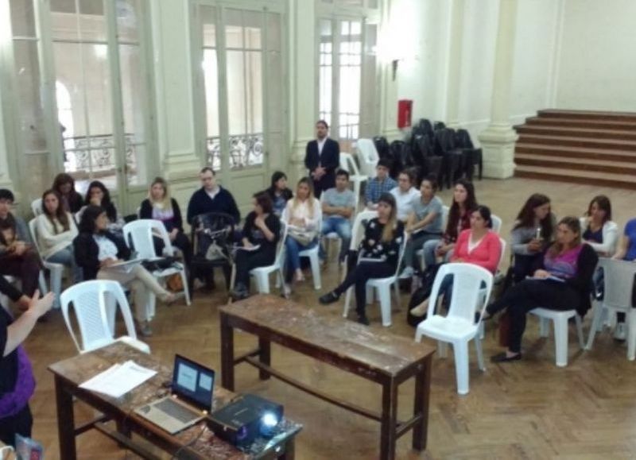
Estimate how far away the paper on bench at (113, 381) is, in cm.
291.4
